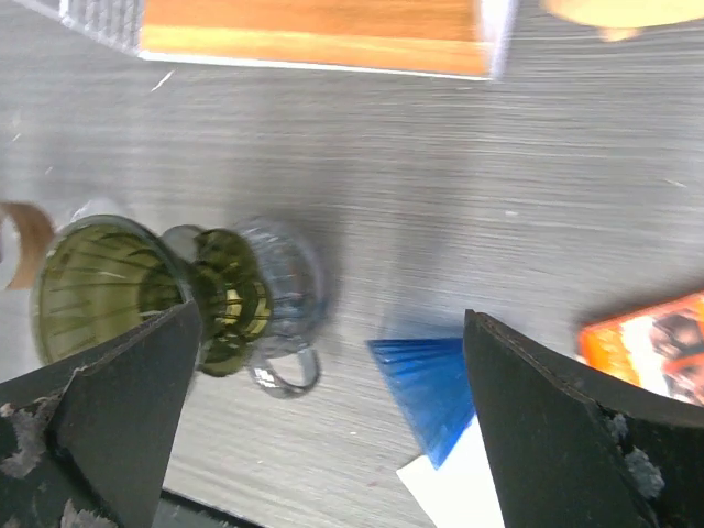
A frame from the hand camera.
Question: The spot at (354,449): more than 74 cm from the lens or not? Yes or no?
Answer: No.

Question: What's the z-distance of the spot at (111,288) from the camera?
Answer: 26.4 cm or so.

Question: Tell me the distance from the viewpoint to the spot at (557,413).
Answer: I'd say 8.8 cm.

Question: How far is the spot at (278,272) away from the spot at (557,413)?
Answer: ~24.2 cm

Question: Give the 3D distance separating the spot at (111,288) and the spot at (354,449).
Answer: ~22.1 cm

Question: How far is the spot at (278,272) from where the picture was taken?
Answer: Around 31.3 cm.

